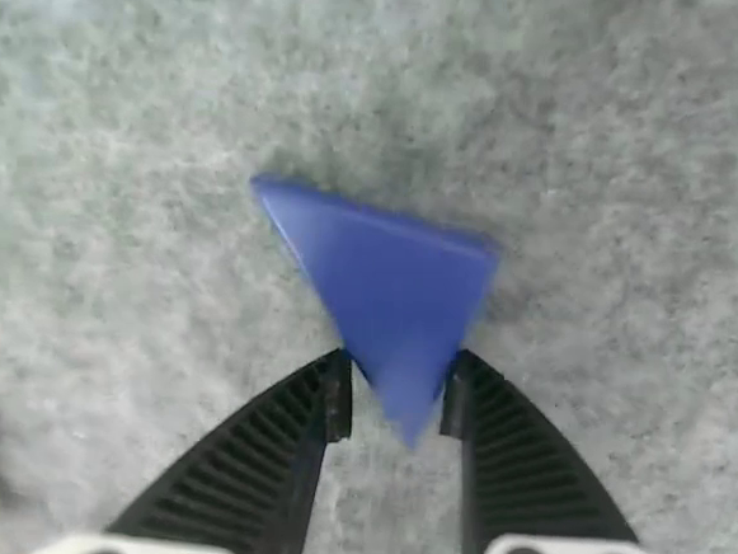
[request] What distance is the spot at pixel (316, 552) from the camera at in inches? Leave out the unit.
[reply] 5.9
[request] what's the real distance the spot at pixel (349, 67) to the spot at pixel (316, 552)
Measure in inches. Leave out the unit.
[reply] 4.6
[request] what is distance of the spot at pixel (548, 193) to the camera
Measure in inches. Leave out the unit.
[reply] 4.4
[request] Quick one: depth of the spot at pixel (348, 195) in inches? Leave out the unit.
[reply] 4.4
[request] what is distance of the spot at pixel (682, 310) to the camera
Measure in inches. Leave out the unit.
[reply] 4.7
